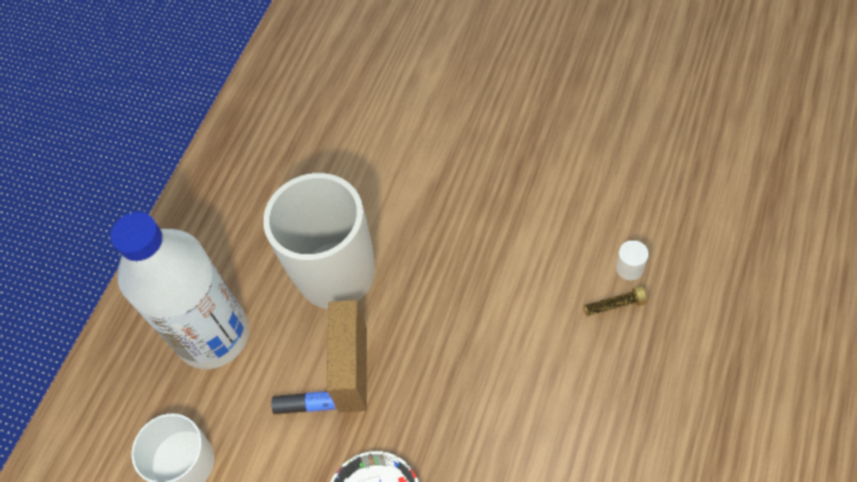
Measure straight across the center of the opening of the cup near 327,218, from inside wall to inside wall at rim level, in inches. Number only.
2.6
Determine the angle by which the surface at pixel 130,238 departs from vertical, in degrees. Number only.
90
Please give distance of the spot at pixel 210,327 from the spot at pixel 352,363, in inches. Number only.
4.3
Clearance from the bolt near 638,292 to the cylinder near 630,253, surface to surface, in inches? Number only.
0.4
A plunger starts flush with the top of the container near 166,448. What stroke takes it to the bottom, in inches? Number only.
1.3
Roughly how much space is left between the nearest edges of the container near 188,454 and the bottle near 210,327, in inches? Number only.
2.0
